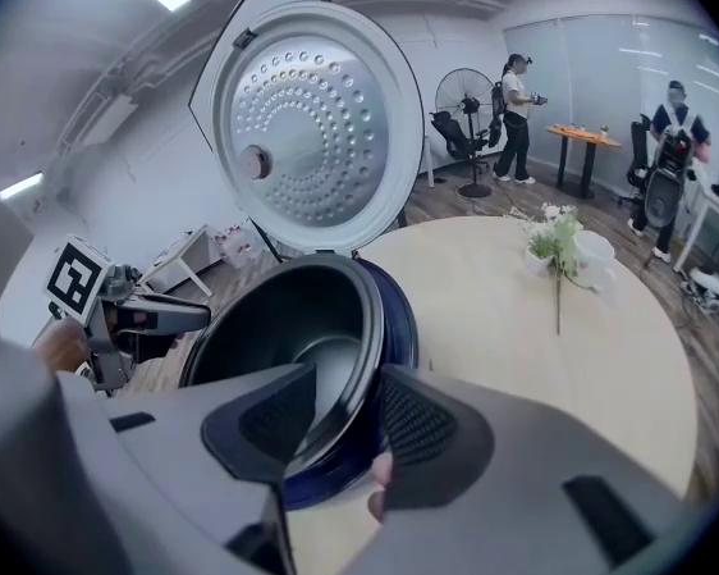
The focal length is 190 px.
How far does the camera sit from the floor fan near 458,108? Answer in cm.

148.2 cm

Point 343,252 vs point 459,147, which is nearer the lens?

point 343,252

Estimate the distance that separates the floor fan near 458,108 and point 467,178. Answer in cm.

106.8 cm

How far away does point 511,334 sit from the point where this was shot? Answer in cm.

29.6 cm

how far away is point 467,178 from the camera in this shot
Answer in cm.

236.1 cm

By what amount is point 170,291 deeper than point 408,156? Answer in cm.

267.4 cm

